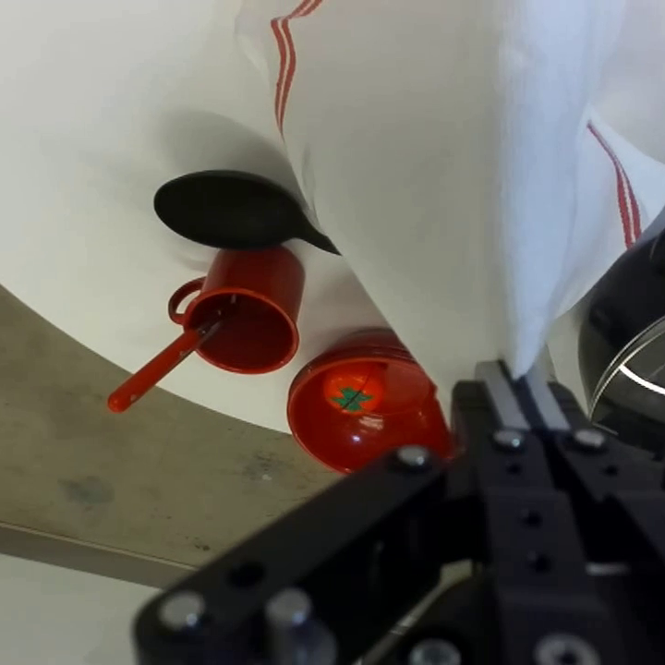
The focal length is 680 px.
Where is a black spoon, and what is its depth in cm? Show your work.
Location: (226, 209)
Endpoints: (244, 248), (248, 173)
Apparent size = sqrt((248 - 244)**2 + (248 - 173)**2) = 75 px
Real size ~ 6.1 cm
Depth = focal length * real size / apparent size = 680 * 6.1 / 75 = 55.3 cm
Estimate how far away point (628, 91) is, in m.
0.460
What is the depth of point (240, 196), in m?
0.511
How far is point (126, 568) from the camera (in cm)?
231.3
